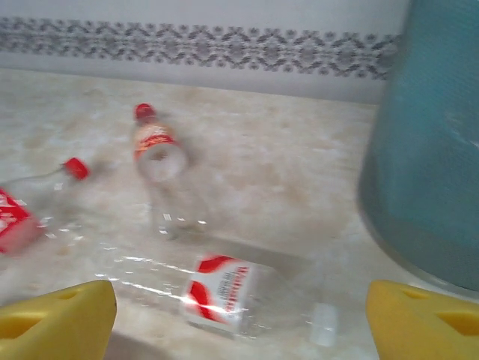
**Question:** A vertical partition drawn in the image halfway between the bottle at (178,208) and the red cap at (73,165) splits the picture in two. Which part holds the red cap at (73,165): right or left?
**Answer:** Left.

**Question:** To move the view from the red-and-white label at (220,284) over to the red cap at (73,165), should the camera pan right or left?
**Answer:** Left.

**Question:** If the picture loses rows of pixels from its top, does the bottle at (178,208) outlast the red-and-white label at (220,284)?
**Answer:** No.

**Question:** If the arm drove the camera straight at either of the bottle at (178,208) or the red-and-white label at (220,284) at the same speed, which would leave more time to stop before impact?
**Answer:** The bottle.

